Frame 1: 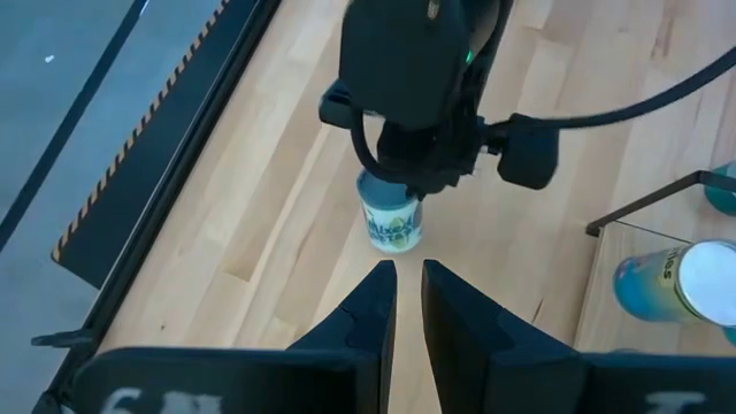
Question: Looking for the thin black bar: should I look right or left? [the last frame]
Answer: right

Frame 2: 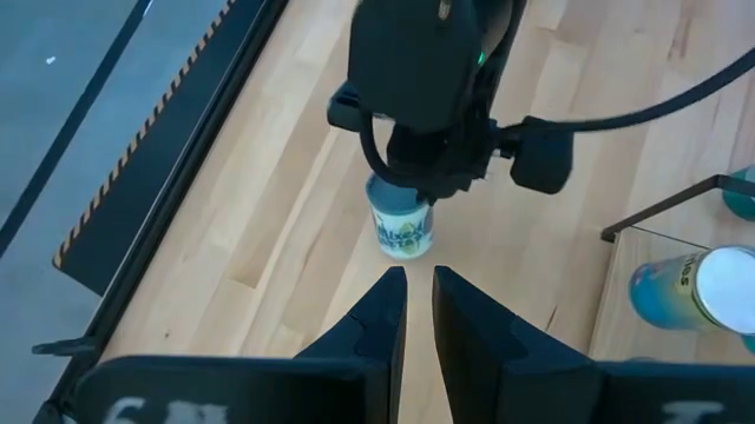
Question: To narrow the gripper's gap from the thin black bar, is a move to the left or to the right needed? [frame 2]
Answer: right

